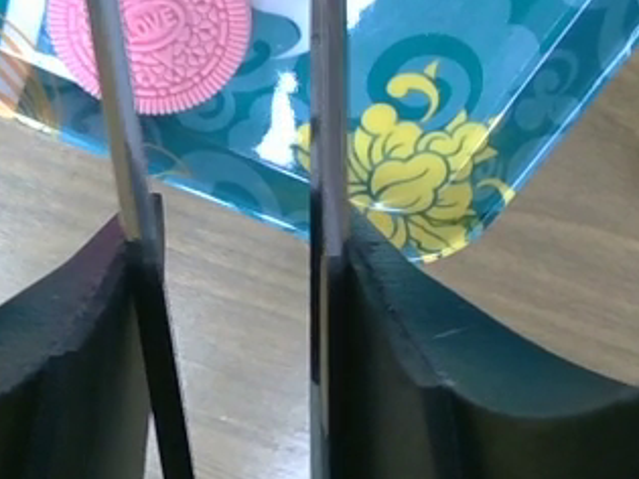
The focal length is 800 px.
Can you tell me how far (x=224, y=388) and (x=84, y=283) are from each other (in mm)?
155

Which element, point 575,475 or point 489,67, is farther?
point 489,67

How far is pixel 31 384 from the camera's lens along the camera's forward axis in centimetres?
6.7

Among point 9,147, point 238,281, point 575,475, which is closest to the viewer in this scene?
point 575,475

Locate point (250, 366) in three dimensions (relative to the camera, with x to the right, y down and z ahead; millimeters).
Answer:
(-21, 38, 245)

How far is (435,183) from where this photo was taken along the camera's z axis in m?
0.21

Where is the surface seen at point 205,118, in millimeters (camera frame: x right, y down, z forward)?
(-28, -29, 189)

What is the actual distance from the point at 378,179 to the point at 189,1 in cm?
6.8

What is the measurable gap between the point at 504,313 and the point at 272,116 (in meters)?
0.10

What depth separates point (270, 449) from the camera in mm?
269

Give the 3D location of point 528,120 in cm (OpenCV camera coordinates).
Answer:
(4.9, -2.8, 19.1)

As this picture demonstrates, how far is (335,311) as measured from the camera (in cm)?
12.0

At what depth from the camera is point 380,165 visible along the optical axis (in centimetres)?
20.2

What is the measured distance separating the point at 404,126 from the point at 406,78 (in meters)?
0.01

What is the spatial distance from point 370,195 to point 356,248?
91mm

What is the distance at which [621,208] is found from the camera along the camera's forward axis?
0.22m

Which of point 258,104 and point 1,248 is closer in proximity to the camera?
point 258,104

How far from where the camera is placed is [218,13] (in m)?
0.17

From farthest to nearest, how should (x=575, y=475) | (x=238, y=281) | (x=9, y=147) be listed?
(x=238, y=281) > (x=9, y=147) > (x=575, y=475)

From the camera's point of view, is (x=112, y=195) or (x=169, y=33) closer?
(x=169, y=33)

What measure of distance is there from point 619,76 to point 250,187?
9.4 centimetres

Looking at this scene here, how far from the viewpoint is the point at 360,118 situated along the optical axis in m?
0.19

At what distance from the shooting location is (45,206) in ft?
0.67
